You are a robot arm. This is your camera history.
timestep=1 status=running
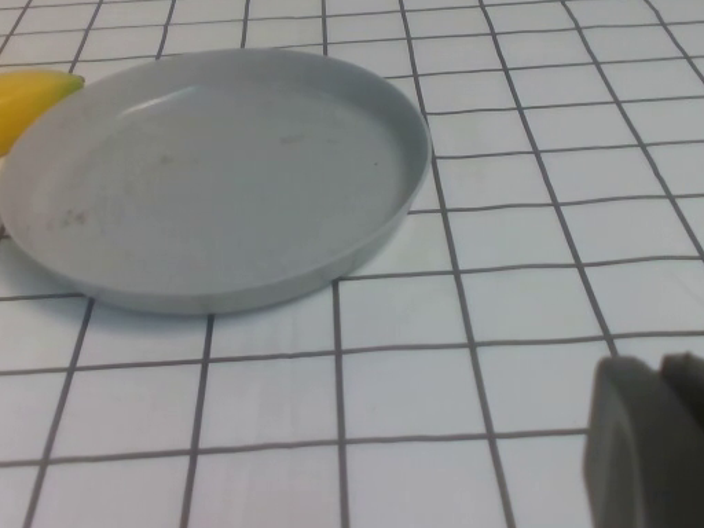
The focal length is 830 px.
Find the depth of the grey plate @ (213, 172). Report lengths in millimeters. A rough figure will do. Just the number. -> 393
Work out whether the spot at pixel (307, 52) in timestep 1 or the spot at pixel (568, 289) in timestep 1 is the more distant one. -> spot at pixel (307, 52) in timestep 1
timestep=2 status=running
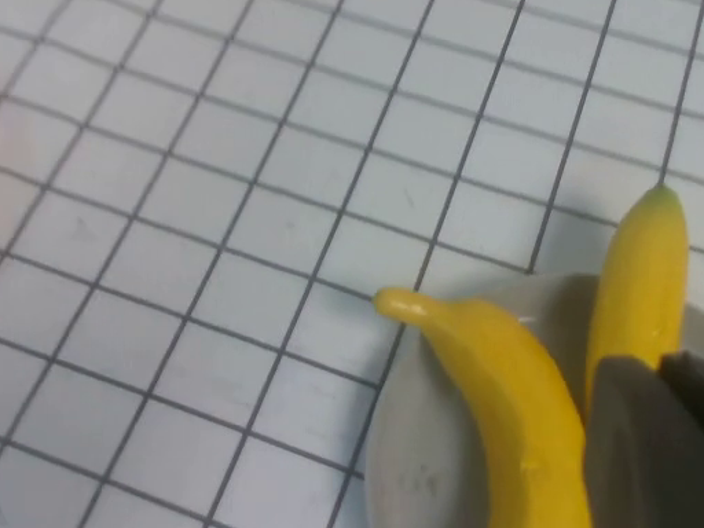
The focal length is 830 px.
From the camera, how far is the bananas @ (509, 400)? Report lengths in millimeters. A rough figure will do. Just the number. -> 333
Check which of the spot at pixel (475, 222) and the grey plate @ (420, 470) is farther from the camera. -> spot at pixel (475, 222)
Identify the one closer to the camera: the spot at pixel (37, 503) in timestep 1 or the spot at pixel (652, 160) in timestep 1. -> spot at pixel (37, 503) in timestep 1
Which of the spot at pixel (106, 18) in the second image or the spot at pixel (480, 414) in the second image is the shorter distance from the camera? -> spot at pixel (480, 414) in the second image
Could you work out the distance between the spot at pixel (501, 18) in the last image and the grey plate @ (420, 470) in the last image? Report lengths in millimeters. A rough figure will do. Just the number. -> 277
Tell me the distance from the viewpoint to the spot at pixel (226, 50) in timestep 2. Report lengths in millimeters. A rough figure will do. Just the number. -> 483
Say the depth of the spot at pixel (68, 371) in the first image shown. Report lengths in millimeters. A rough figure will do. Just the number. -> 304
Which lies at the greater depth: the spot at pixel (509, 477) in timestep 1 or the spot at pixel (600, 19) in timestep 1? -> spot at pixel (600, 19) in timestep 1
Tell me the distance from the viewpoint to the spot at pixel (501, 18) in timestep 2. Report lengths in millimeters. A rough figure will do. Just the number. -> 496
